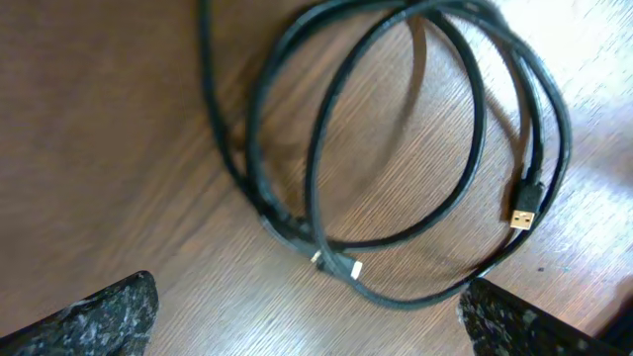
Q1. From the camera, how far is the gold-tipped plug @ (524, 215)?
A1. 20.6 cm

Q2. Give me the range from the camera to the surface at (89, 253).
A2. 16.8 cm

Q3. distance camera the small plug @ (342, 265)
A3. 19.2 cm

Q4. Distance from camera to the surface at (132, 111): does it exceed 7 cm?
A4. yes

